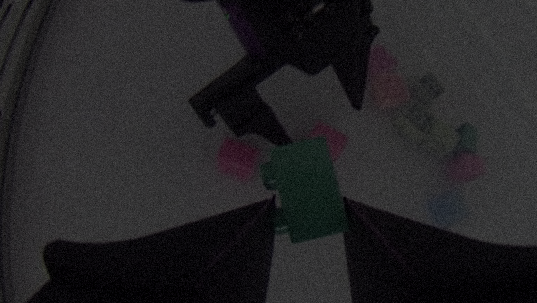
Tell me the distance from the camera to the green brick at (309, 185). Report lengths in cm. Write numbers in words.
Ten centimetres.
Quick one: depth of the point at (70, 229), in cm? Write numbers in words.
Twenty-four centimetres.
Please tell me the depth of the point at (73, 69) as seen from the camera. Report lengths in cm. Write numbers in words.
Thirty centimetres.
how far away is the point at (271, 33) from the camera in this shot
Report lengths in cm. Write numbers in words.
Seventeen centimetres.
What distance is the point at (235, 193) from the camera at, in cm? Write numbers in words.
Twenty-eight centimetres.
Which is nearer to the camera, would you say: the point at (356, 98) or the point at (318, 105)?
The point at (356, 98).
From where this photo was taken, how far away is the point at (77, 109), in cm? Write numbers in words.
Twenty-nine centimetres.
